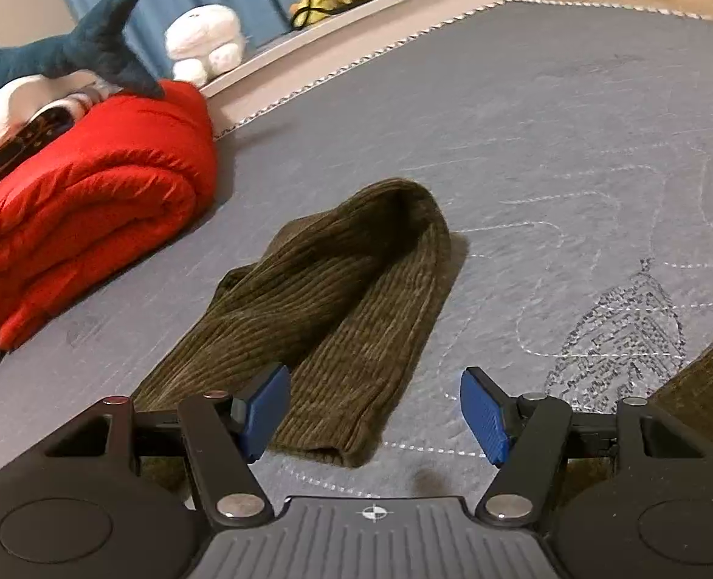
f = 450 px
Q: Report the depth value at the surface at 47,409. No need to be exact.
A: Around 539 mm
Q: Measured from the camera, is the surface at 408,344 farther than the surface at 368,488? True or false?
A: True
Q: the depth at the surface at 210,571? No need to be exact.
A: Around 46 mm
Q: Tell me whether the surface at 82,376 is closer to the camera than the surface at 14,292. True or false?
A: True
